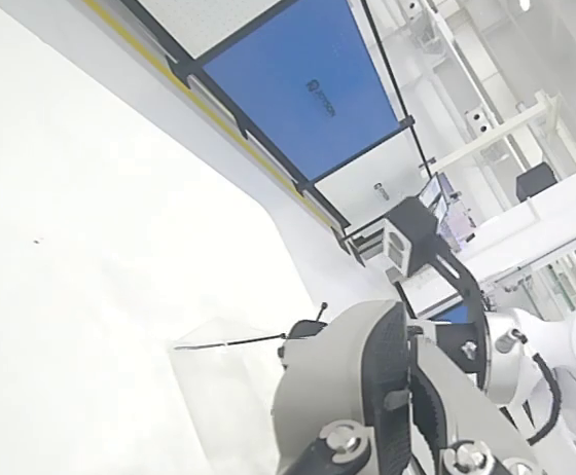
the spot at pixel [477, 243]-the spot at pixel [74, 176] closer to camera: The spot at pixel [74, 176].
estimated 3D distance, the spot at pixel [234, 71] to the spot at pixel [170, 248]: 8ft.
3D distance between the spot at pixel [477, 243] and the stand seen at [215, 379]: 11ft.
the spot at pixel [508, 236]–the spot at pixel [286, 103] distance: 6ft.
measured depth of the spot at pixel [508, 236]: 10ft.
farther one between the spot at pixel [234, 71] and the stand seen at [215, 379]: The spot at pixel [234, 71].
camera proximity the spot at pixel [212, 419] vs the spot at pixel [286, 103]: The spot at pixel [212, 419].
